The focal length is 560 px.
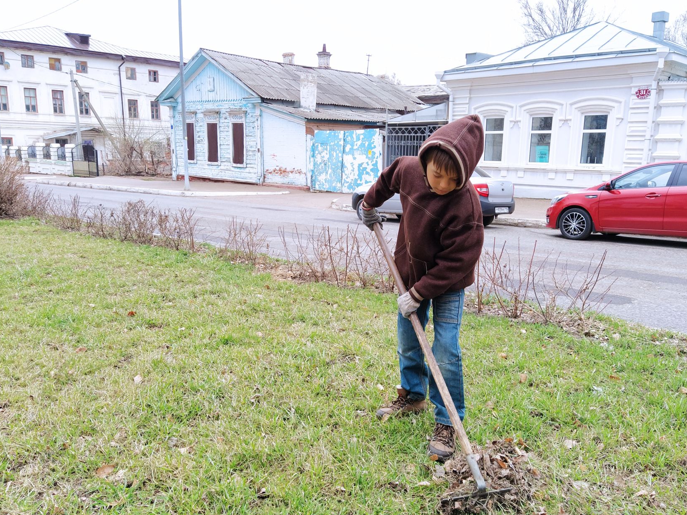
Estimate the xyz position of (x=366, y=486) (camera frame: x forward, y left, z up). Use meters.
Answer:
(2.70, -0.12, -1.13)

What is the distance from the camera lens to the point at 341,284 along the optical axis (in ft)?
21.5

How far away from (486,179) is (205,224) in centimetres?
657

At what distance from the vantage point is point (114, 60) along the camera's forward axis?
4973 cm

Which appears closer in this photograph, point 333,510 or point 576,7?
point 333,510

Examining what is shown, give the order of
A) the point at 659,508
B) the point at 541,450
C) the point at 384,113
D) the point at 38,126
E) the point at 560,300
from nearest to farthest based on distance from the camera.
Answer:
the point at 659,508 < the point at 541,450 < the point at 560,300 < the point at 384,113 < the point at 38,126

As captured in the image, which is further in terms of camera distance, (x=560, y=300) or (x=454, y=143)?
(x=560, y=300)

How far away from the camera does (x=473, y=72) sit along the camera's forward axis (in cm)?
1862

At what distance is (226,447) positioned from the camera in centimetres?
300

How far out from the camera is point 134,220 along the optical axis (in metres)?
9.20

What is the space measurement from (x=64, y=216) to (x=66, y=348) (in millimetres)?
7324

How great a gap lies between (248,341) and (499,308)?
254cm

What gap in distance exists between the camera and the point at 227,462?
2.88 metres

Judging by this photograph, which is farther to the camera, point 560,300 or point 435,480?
point 560,300

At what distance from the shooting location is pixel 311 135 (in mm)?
24192

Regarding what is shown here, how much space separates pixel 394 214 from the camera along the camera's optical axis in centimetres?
1427

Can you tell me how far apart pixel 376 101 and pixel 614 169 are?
16.2 metres

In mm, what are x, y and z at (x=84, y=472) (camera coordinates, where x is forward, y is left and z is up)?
(2820, 1300, -1085)

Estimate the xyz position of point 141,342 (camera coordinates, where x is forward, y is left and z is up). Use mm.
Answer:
(4560, 1633, -692)

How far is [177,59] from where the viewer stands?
53928 mm

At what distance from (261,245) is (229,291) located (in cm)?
231

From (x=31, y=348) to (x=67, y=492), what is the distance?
207 centimetres

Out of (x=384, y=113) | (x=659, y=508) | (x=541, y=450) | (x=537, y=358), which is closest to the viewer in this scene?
(x=659, y=508)
